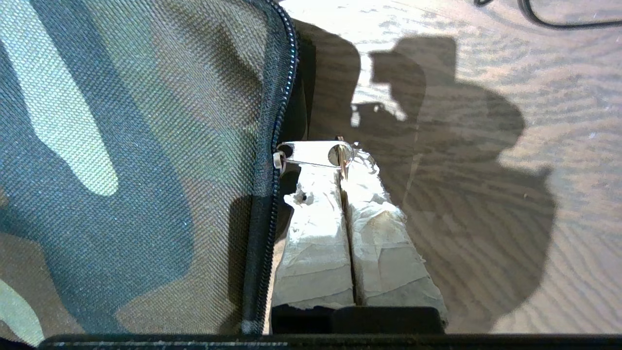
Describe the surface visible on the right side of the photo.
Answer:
It is a light, greyish-brown surface with a wood-grain pattern.
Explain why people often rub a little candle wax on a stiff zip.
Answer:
The wax lubricates the teeth so that the slider moves more easily.
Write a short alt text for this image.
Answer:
A gripper with tape-wrapped fingers holds the zipper pull of a camouflage fabric bag.
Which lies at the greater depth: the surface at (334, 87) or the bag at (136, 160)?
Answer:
The surface at (334, 87).
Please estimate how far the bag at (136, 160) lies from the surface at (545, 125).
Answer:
~12.3 inches.
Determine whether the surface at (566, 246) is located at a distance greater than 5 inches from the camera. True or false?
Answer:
True.
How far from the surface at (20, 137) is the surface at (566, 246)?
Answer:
~16.3 inches.
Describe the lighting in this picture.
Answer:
Bright, with strong dark shadows
